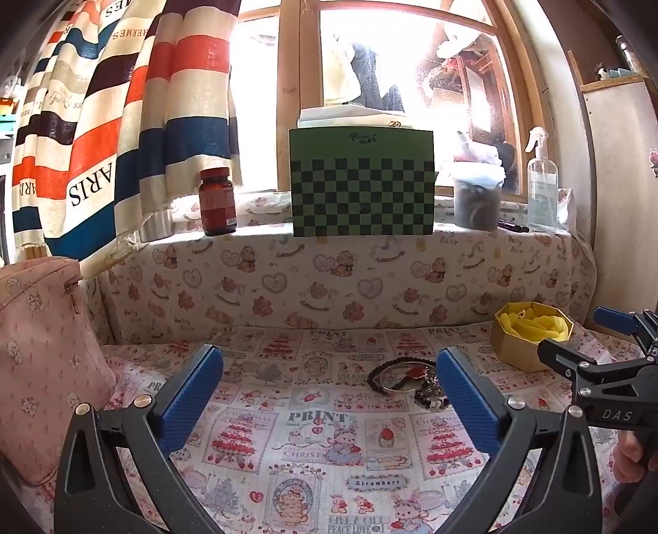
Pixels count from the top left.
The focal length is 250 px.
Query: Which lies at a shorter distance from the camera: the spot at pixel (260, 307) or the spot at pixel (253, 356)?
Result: the spot at pixel (253, 356)
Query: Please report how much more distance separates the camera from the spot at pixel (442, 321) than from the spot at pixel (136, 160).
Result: 0.125 meters
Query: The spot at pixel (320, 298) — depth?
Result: 0.352 meters
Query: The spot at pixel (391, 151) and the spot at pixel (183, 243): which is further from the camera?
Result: the spot at pixel (183, 243)
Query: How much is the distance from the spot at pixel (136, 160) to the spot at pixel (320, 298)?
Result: 0.323 meters
